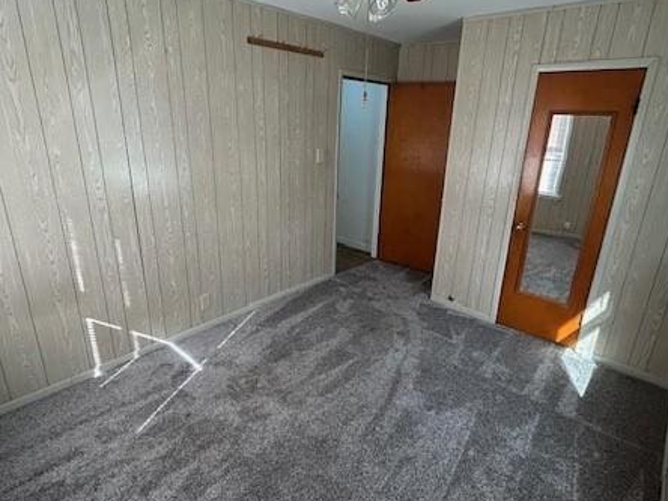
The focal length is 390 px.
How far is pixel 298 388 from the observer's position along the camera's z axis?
243cm

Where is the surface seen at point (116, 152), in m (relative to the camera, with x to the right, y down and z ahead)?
(-1.30, -0.58, 2.32)

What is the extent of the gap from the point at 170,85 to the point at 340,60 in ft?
5.43

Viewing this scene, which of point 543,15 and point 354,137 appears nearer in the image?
point 543,15

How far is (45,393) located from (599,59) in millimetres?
3969

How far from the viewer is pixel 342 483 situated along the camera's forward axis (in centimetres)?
182

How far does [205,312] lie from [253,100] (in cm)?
167

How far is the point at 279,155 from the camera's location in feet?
10.6

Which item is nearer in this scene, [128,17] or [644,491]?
[644,491]

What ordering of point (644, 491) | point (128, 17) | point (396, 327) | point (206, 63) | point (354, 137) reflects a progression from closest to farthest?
1. point (644, 491)
2. point (128, 17)
3. point (206, 63)
4. point (396, 327)
5. point (354, 137)

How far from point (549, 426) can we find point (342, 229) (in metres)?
3.36

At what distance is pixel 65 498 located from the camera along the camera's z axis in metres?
1.72

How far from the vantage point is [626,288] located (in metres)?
2.62

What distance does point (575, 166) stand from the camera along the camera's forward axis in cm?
276

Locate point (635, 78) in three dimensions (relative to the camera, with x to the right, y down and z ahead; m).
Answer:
(1.86, -1.06, 2.36)

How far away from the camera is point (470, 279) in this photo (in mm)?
3352

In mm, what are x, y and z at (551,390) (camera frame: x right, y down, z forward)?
(1387, 890, 2482)

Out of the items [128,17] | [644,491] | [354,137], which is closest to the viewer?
[644,491]

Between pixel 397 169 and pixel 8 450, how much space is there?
12.3 ft

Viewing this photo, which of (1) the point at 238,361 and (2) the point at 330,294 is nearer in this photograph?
(1) the point at 238,361

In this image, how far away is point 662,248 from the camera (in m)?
2.43

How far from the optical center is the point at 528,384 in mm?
2532

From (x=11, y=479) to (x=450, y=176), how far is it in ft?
10.9
